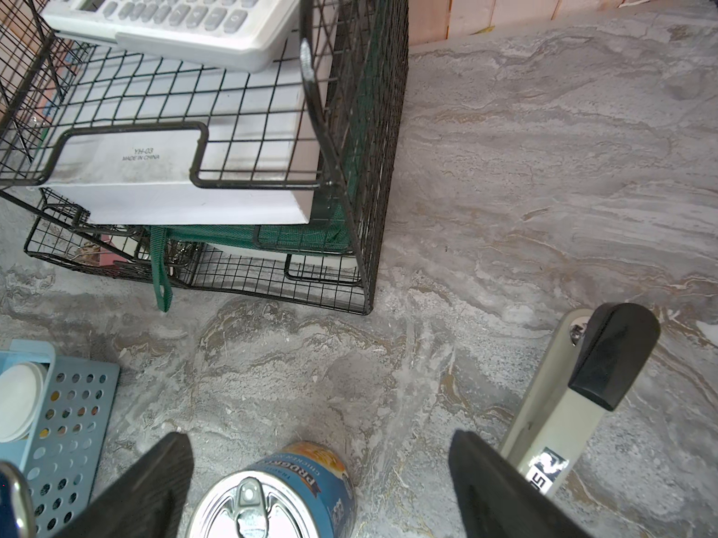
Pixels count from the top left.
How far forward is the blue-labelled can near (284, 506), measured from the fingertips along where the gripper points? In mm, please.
Looks like 39 millimetres.
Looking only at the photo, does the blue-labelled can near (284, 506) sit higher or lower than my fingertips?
In the photo, the blue-labelled can near (284, 506) appears lower than the fingertips.
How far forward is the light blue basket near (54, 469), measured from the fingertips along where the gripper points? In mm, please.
Looks like 115 millimetres.
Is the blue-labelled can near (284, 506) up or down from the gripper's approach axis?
In gripper coordinates, the vertical direction toward the blue-labelled can near (284, 506) is down.
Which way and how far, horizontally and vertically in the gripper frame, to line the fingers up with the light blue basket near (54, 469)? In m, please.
The gripper should go 0.252 metres left and 0.195 metres down.
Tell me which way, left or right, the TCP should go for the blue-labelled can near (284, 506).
I'm going with left.
